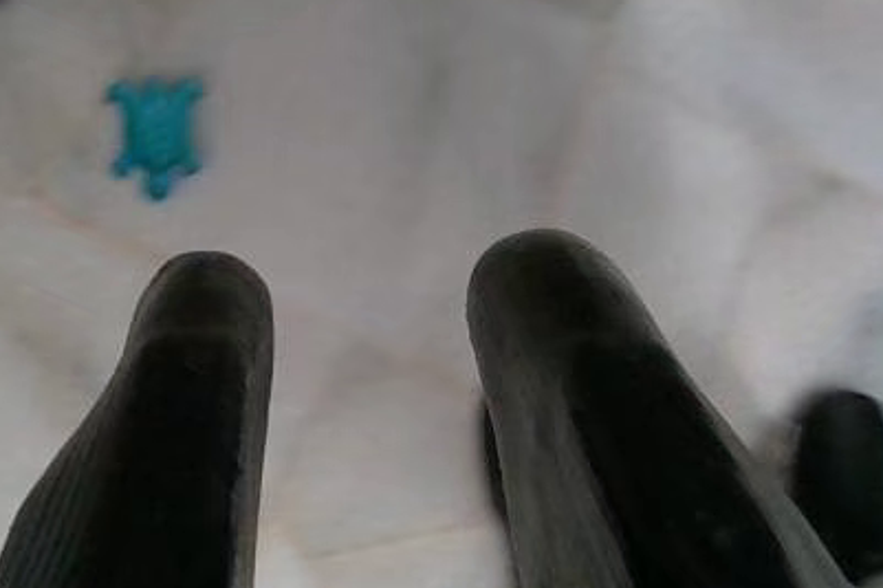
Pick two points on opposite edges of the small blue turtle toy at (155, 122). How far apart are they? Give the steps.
Actual size ≈ 8.8 cm
Edges: (155, 78), (155, 199)
Size in the image = 199 − 78 = 121 px
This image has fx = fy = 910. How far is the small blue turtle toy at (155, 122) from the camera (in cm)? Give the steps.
Distance = focal length × actual size / size in the image = 910 × 8.8 / 121 = 66.2 cm
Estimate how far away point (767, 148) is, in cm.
64.6
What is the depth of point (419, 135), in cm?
65.9
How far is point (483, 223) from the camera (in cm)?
65.2
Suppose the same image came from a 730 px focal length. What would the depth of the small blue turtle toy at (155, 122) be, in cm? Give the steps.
Distance = focal length × actual size / size in the image = 730 × 8.8 / 121 = 53.1 cm
